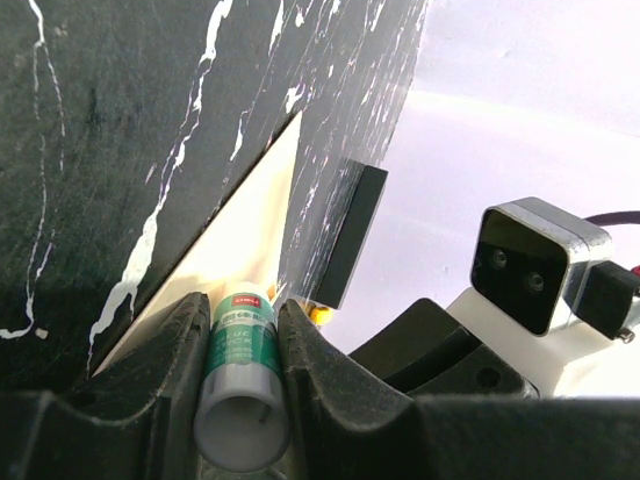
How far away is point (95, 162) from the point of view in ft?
0.26

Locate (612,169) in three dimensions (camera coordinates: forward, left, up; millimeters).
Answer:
(845, -450, 110)

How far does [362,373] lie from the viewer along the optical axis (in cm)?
9.2

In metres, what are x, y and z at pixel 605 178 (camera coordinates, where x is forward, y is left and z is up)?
(0.844, -0.439, 0.095)

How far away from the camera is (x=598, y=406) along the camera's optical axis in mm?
36

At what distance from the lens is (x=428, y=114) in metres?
0.89

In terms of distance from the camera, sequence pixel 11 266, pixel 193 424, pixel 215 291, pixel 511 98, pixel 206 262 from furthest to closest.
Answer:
pixel 511 98 > pixel 215 291 > pixel 206 262 > pixel 193 424 > pixel 11 266

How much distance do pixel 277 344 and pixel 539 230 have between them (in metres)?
0.12

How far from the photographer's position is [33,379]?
0.08 meters

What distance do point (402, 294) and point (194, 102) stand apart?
0.77 metres

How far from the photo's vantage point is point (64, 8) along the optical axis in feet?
0.20

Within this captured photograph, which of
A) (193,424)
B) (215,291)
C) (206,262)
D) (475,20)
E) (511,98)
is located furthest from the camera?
(511,98)

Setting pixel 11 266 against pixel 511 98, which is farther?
pixel 511 98

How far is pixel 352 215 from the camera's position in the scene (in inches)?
21.64

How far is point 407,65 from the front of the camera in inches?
25.84

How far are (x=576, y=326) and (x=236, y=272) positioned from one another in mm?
132

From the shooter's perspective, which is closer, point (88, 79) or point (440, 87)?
point (88, 79)

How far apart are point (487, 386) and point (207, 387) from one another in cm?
11.4

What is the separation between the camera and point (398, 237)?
2.829 feet

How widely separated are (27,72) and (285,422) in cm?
8.0

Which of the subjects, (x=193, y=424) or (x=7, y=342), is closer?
(x=7, y=342)

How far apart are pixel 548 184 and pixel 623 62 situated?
8.92 inches

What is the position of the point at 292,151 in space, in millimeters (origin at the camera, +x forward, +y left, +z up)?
(205, 12, 36)
